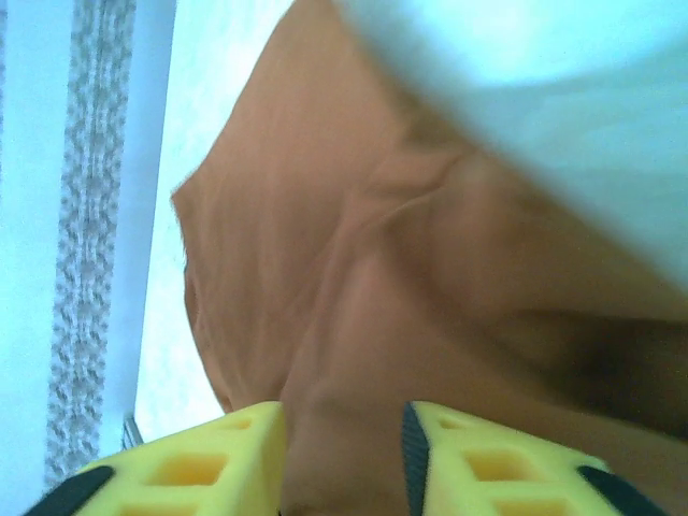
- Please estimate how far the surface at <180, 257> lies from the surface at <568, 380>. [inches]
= 17.1
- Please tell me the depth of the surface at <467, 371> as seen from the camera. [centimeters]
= 14.9
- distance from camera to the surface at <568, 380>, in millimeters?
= 130
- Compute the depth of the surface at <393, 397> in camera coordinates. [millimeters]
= 174
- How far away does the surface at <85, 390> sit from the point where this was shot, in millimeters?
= 627
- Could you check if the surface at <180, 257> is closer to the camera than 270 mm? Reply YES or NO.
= NO
